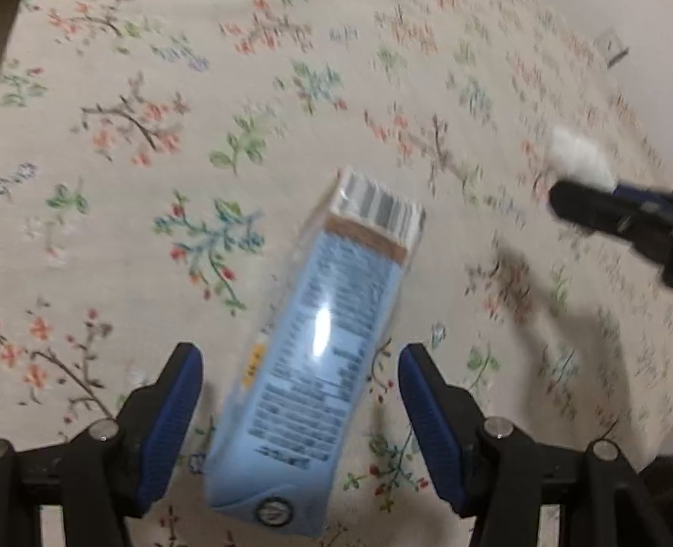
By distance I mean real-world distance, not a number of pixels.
The segment joining the spot at pixel x=425, y=62 and the spot at pixel x=481, y=174 has a length of 0.093 m.
The camera's distance to the spot at pixel x=481, y=174 comes out to 0.232 m.
The z-distance from the camera to the spot at pixel x=249, y=58 is 0.192 m.
Checking the spot at pixel x=425, y=62 against the spot at pixel x=580, y=179, the one with less depth is the spot at pixel x=580, y=179.
The camera's distance to the spot at pixel x=175, y=371 comes out to 0.092 m.
The distance from the camera to the spot at pixel x=243, y=546 is 0.126 m.
In camera coordinates, the spot at pixel x=598, y=305 has a depth of 0.247 m.
